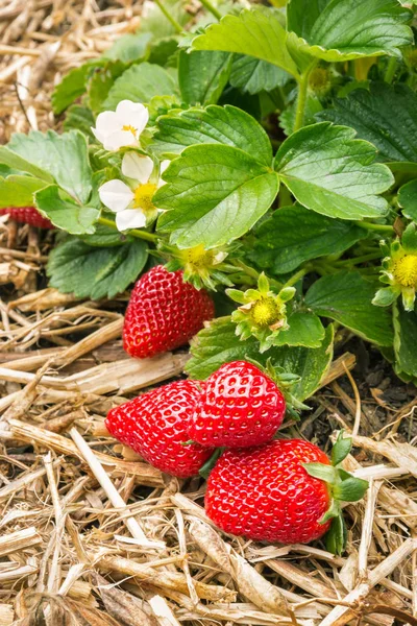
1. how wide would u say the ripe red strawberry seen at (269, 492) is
Approx. 3.2 cm.
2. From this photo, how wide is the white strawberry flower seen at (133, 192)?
Approx. 2.6 cm.
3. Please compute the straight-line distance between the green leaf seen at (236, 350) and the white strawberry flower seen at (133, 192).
Approx. 6.6 cm.
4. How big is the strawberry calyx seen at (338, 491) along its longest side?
Approx. 3.9 cm.
